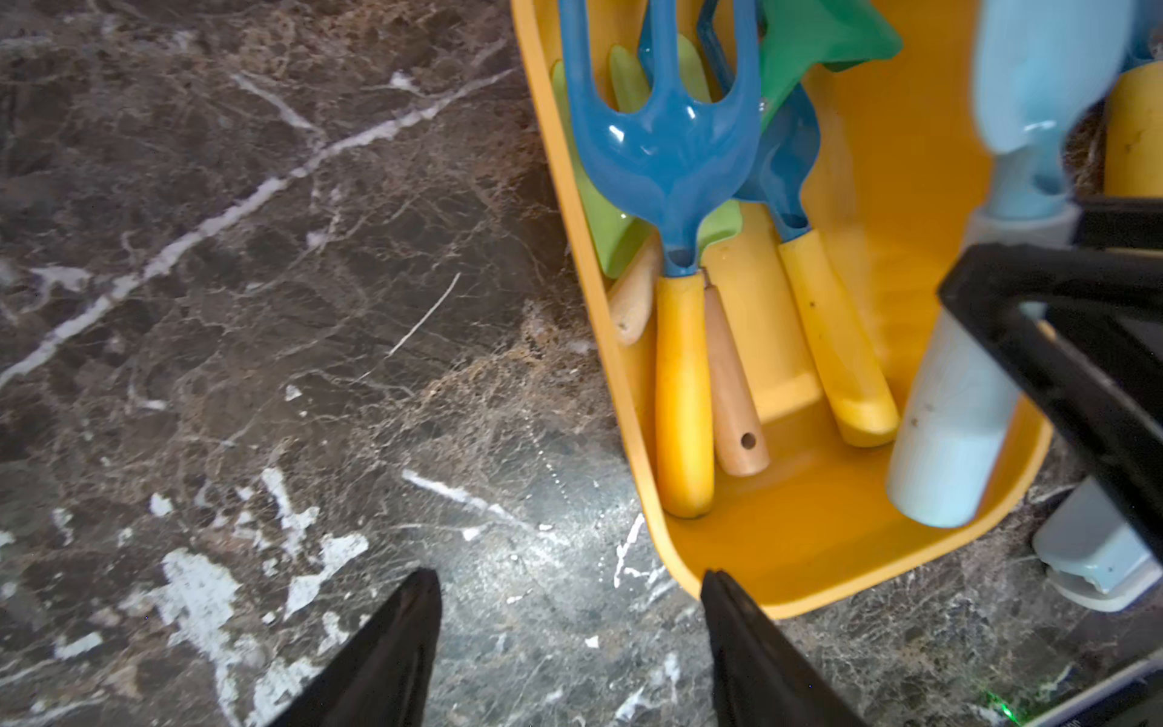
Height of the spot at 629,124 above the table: 5.4 cm
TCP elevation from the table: 10.1 cm
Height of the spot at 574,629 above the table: 0.0 cm
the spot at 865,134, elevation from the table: 1.8 cm
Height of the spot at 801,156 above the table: 1.9 cm
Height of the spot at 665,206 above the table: 4.9 cm
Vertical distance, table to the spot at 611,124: 5.3 cm
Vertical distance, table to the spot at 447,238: 0.0 cm
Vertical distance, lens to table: 18.9 cm
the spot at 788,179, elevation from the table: 1.8 cm
